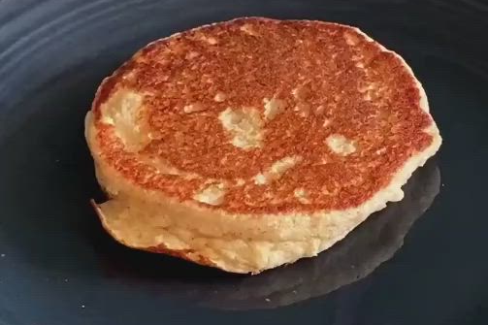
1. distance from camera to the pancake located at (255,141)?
The pancake located at (255,141) sits about 49.7 centimetres away.
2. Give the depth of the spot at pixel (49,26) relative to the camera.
Looks like 54.1 centimetres.
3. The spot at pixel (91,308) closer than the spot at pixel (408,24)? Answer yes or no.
Yes
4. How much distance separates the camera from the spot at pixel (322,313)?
Maybe 44.5 centimetres.
